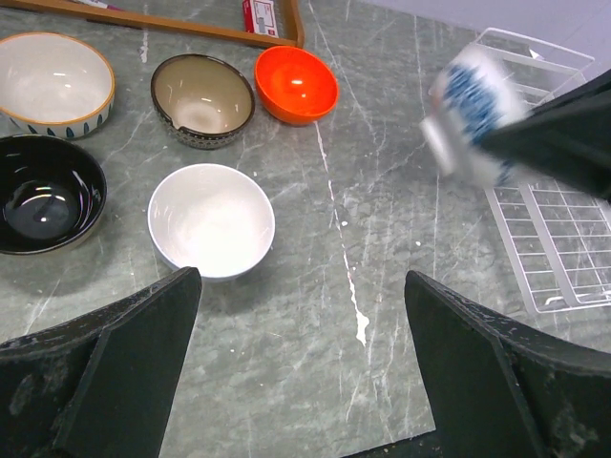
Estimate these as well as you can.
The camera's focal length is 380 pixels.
(1) To be at the orange bowl at (298, 90), must the glossy black bowl at (52, 180) go farther from the camera or closer to it?
Solution: farther
(2) which side of the image does the glossy black bowl at (52, 180) need to move toward to line up with the gripper?
Solution: right
(3) Is the glossy black bowl at (52, 180) to the left or right of the white bowl at (211, 215) in the image?
Solution: left
(4) So in this shot, is the glossy black bowl at (52, 180) right or left of the orange bowl at (298, 90)?
Solution: left
(5) Which way in the frame, right or left, does the tan bowl at (202, 97) need to be nudged to align with the gripper?
Solution: right
